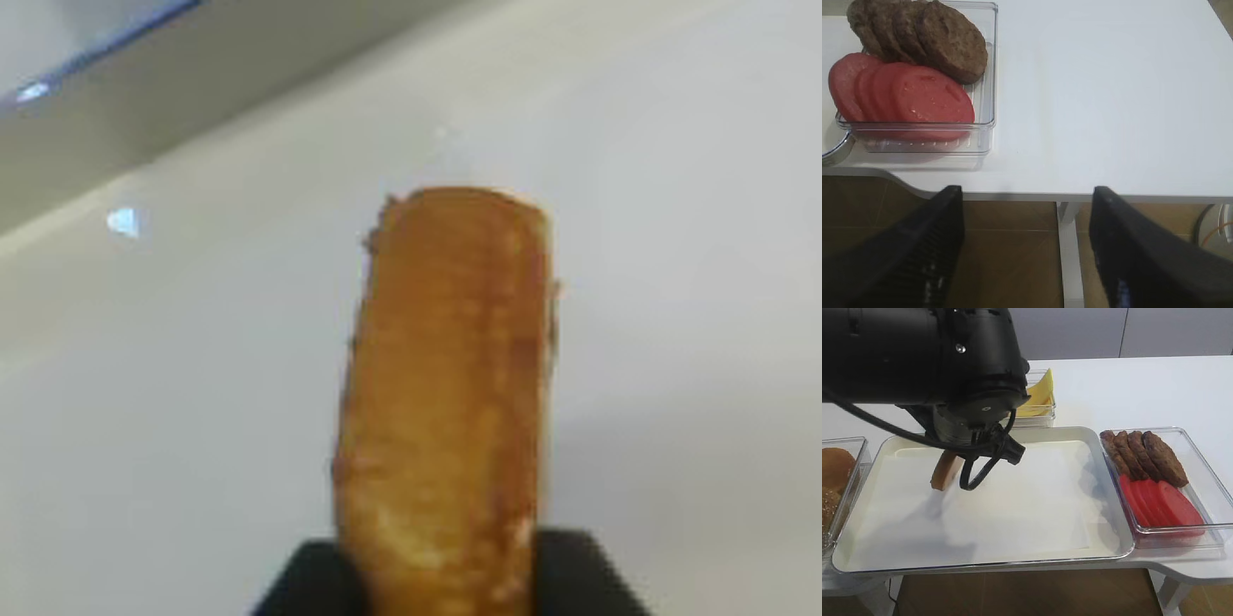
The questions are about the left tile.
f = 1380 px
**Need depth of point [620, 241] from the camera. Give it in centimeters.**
21.8 centimeters, roughly.

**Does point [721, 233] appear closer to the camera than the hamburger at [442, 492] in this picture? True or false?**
false

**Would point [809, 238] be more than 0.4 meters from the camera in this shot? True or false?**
false

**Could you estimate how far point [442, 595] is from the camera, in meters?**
The depth is 0.104 meters.

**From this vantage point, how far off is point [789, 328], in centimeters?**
20.4 centimeters, roughly.

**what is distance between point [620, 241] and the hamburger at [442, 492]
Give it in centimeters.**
About 11.8 centimeters, straight-line.

